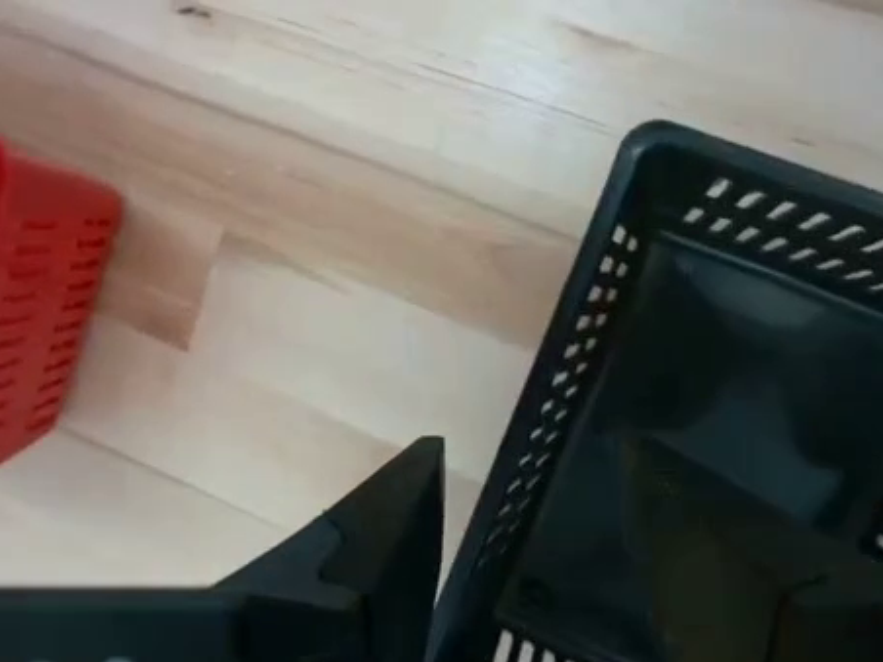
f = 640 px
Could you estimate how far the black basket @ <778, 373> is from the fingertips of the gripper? 96 mm
